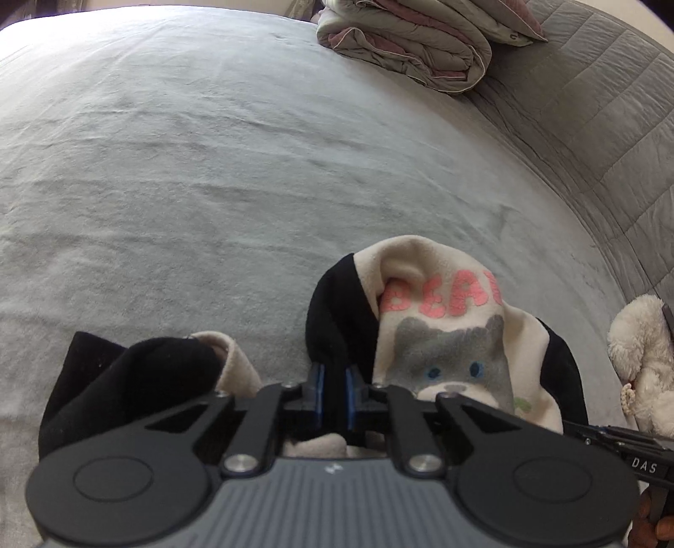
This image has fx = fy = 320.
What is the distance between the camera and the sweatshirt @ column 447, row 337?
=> About 5.7 inches.
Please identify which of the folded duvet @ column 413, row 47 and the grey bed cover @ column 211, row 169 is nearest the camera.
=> The grey bed cover.
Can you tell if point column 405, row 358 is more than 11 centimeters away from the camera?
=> Yes.
